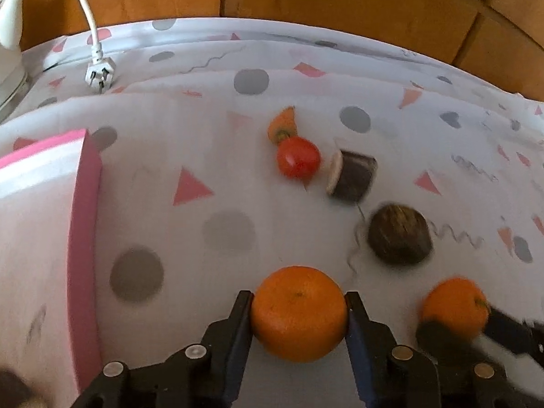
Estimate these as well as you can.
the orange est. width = 1.5 inches.
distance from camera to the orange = 3.8 inches.
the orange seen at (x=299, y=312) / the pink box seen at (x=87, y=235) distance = 4.5 inches.
